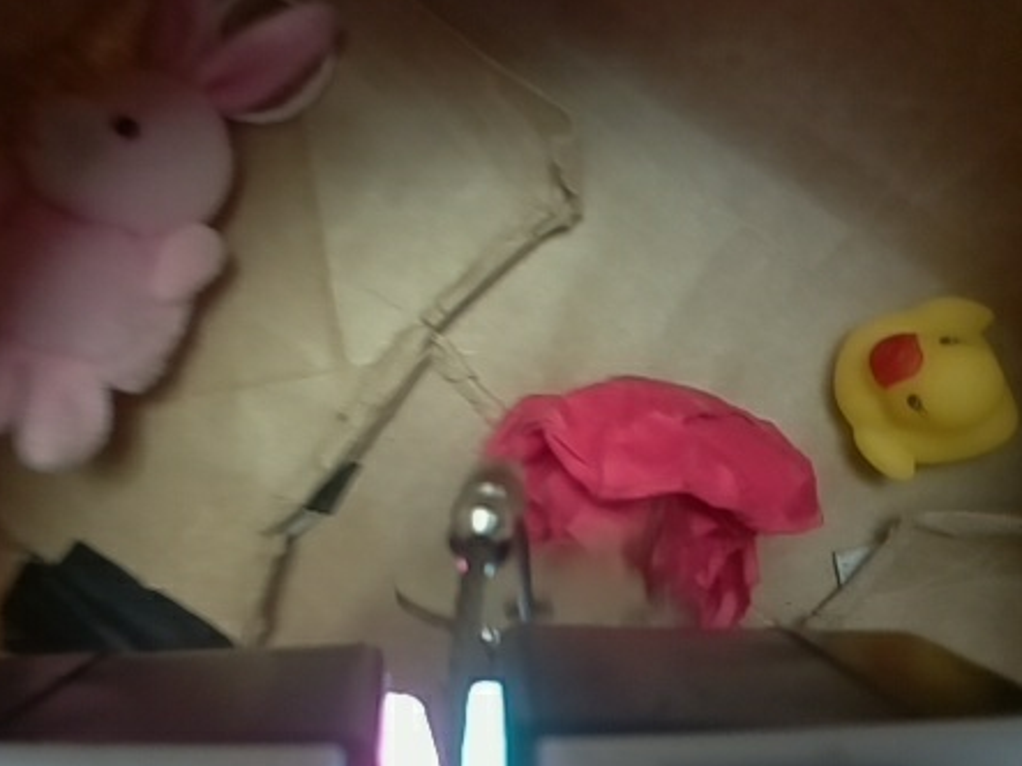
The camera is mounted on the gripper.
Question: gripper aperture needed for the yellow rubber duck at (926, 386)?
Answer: 2.7 cm

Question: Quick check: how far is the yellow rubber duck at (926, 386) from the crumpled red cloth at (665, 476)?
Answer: 5.1 cm

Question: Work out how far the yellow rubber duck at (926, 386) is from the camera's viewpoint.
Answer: 12.5 cm

